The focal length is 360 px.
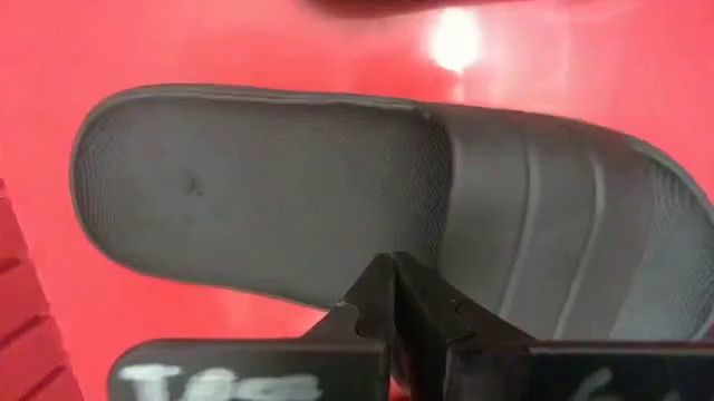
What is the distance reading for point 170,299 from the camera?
17.8 centimetres

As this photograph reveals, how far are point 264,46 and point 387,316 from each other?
0.397ft

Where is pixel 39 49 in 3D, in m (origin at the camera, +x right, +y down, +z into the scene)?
(-0.128, -0.061, 0.144)

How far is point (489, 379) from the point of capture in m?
0.046

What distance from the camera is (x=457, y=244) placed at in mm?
129

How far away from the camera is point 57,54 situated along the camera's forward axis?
0.145 meters

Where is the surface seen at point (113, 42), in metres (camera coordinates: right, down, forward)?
(-0.098, -0.064, 0.144)

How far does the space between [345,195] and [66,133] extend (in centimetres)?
12.4

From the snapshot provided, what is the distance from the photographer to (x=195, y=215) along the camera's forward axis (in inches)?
6.09

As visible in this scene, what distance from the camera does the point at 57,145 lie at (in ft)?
0.510

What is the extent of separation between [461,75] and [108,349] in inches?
8.60

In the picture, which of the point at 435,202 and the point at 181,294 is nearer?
the point at 435,202

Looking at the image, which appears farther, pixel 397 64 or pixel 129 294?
pixel 129 294

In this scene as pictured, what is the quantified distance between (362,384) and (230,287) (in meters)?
0.144

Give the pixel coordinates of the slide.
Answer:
[336,294]

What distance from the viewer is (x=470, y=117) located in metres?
0.127

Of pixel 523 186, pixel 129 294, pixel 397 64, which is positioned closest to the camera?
pixel 523 186

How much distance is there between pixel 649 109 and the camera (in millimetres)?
142
